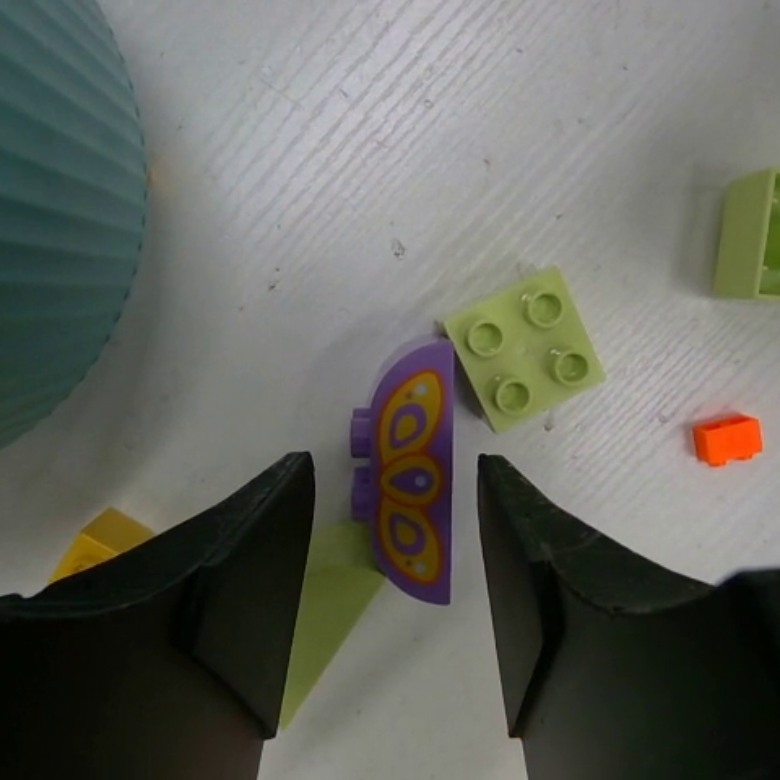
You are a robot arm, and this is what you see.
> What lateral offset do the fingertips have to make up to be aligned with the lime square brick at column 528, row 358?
Right: 1.3 in.
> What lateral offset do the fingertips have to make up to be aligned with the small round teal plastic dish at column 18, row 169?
Left: 1.9 in.
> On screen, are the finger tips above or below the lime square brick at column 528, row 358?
Below.
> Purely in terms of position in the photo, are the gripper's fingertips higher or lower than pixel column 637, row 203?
Lower.
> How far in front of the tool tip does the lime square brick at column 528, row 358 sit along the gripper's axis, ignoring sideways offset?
Around 1.0 in.
